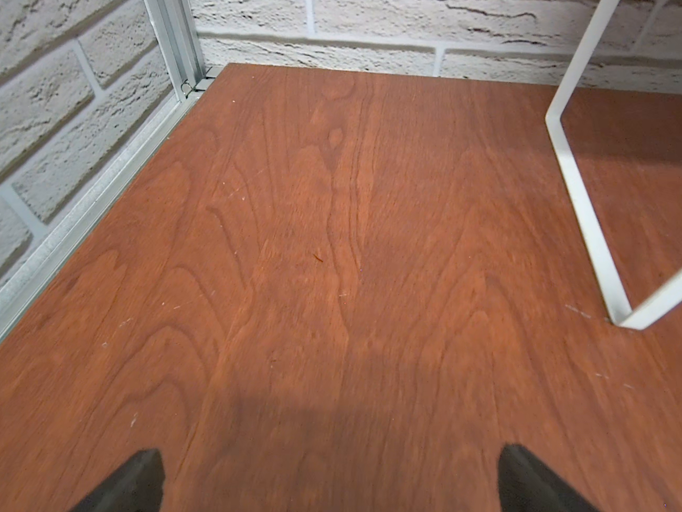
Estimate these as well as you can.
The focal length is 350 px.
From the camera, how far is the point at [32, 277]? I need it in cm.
about 24.8 cm
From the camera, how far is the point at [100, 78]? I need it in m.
about 0.315 m
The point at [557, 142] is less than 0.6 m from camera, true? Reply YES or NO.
YES
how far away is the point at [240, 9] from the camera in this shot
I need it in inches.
about 15.3 in
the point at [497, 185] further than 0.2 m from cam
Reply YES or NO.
YES
